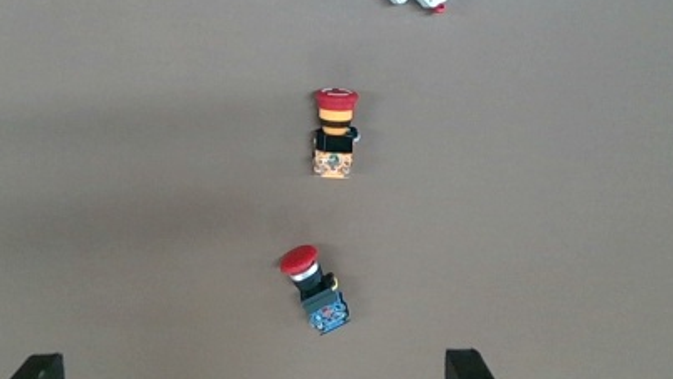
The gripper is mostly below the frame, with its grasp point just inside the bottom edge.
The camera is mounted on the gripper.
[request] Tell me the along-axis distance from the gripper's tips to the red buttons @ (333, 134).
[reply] ~41.1 centimeters
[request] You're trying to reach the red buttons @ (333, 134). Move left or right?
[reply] right
